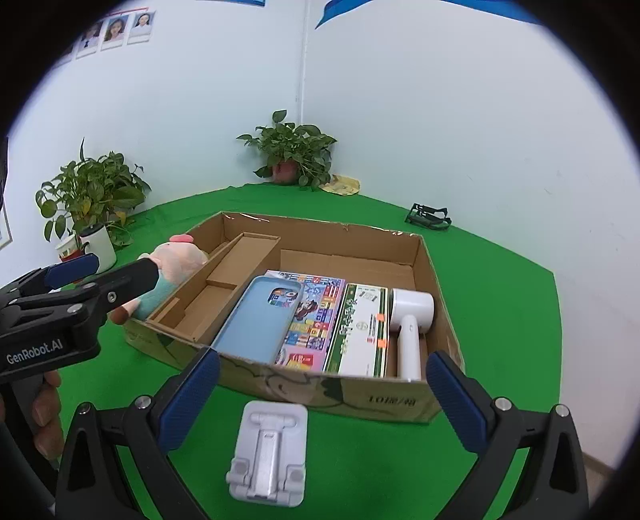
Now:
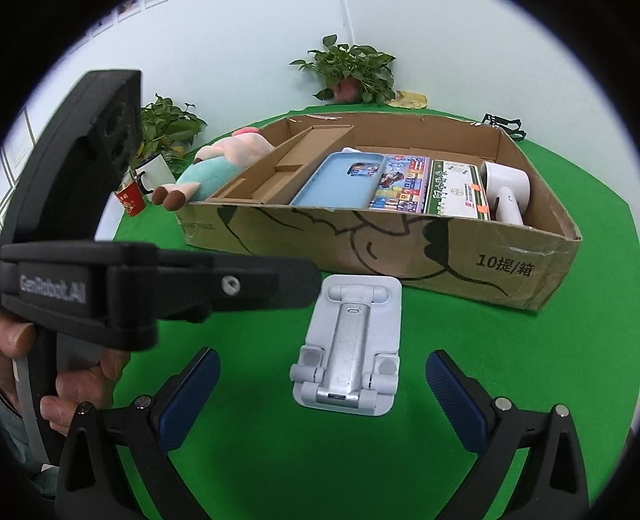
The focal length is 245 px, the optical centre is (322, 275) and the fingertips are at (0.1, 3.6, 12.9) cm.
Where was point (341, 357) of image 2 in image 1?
[261, 470]
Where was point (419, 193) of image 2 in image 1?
[328, 327]
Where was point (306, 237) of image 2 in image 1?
[231, 372]
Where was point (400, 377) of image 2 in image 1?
[306, 481]
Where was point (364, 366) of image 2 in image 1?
[279, 474]
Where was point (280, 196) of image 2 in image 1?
[209, 332]
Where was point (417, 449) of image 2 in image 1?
out of view
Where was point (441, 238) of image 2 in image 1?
[336, 387]
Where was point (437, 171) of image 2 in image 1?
[348, 299]
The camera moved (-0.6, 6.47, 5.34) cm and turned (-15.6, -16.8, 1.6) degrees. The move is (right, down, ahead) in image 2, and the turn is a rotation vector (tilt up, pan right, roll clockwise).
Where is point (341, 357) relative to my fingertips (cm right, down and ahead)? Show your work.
Same point in image 1: (261, 470)
Lens distortion: too large to triangulate
Estimated depth ≈ 14.3 cm
Right of the camera ≈ 1.1 cm
Down from the camera ≈ 5.0 cm
From the fingertips = (right, down, depth) − fingertips = (1.1, 5.0, 14.3) − (0.1, 3.6, 12.9) = (1.0, 1.4, 1.4) cm
Would the fingertips close on that exact spot? maybe
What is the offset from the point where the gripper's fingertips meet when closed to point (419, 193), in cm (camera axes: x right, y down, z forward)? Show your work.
Same point in image 1: (328, 327)
Lens distortion: too large to triangulate
Estimated depth ≈ 22.2 cm
Right of the camera ≈ 9.8 cm
Down from the camera ≈ -8.3 cm
From the fingertips = (right, down, depth) − fingertips = (9.8, -8.3, 22.2) − (0.1, 3.6, 12.9) = (9.7, -11.9, 9.3) cm
Would the fingertips close on that exact spot? no
